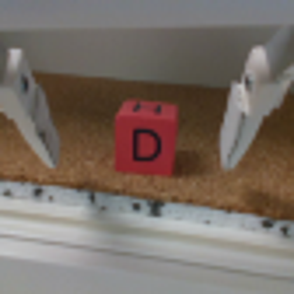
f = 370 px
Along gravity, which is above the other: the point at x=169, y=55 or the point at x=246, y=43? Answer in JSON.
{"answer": "point at x=246, y=43"}

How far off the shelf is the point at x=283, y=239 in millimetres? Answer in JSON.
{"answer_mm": 0}

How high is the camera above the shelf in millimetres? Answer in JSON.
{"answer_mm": 113}

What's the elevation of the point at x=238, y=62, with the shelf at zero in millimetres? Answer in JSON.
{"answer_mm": 21}

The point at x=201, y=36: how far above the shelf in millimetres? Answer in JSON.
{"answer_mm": 51}

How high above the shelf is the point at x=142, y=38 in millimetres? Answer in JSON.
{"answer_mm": 45}

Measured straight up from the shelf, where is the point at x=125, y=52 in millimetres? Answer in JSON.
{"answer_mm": 27}

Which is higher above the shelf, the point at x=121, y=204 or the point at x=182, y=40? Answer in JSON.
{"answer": "point at x=182, y=40"}

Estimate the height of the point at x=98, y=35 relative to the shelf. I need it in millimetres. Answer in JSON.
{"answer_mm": 46}

